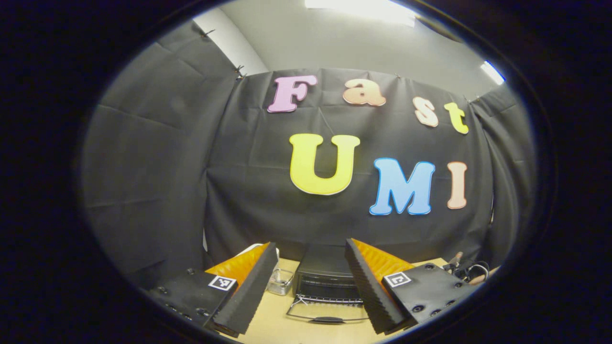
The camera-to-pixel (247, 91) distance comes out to eighty-eight centimetres.
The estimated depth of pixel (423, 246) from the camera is fifty-eight centimetres.
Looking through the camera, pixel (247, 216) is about seventy-seven centimetres away.
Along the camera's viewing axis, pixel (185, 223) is fifty-eight centimetres out.
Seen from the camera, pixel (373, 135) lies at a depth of seventy centimetres.
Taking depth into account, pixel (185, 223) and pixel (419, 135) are one hundred thirty-six centimetres apart.
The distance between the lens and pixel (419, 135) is sixty-four centimetres.
